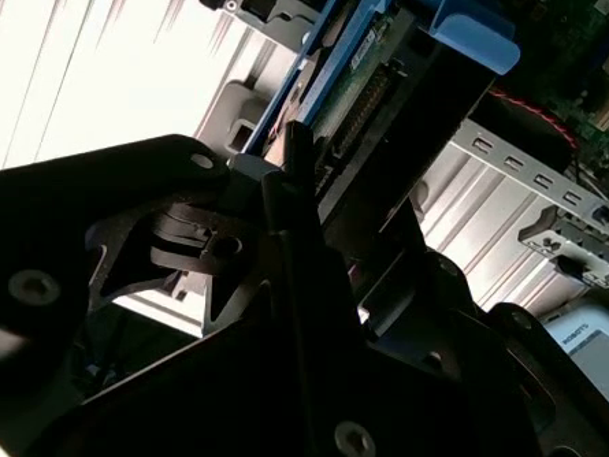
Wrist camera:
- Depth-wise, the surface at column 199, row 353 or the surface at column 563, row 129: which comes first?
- the surface at column 199, row 353
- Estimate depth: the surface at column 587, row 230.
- around 377 millimetres
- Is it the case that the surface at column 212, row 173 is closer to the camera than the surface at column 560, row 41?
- yes
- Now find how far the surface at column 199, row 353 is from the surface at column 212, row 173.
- around 46 millimetres
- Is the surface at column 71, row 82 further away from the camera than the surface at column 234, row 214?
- yes
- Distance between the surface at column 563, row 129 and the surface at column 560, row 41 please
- around 160 millimetres
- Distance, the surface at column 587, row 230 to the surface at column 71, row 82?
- around 420 millimetres
